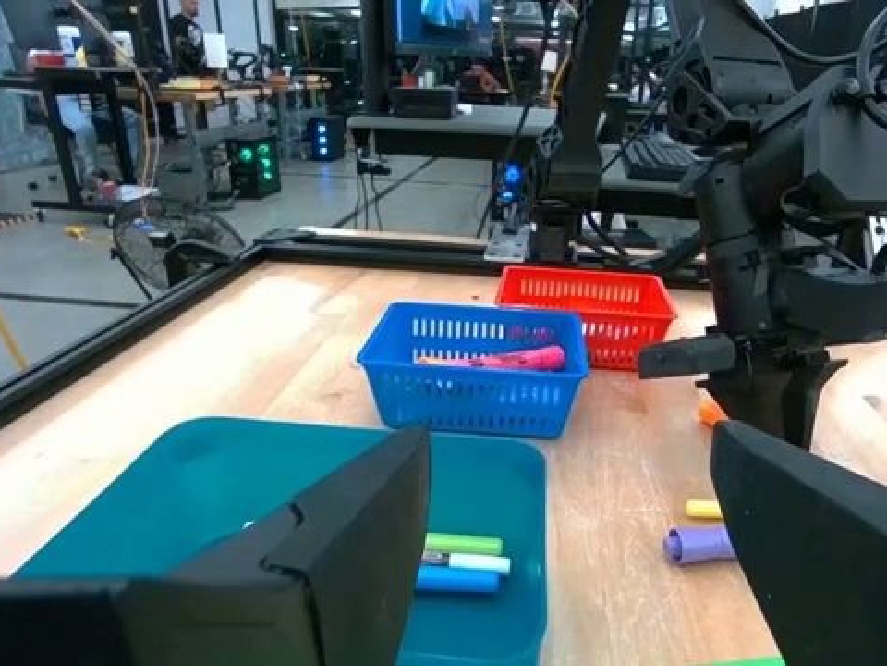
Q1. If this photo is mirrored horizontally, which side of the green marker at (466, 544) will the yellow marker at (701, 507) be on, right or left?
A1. left

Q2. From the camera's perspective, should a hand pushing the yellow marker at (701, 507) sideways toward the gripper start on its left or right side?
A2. right

